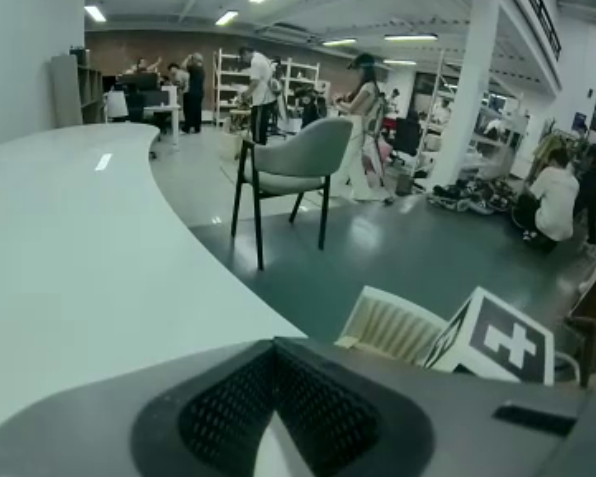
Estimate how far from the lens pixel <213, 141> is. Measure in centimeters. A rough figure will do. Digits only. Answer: 423
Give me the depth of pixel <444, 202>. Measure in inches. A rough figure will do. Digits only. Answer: 97
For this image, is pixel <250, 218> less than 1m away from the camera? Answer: No.
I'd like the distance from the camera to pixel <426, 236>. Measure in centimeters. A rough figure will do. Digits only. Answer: 193
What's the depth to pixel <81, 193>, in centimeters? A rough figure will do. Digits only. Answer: 23
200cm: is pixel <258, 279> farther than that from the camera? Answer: No.
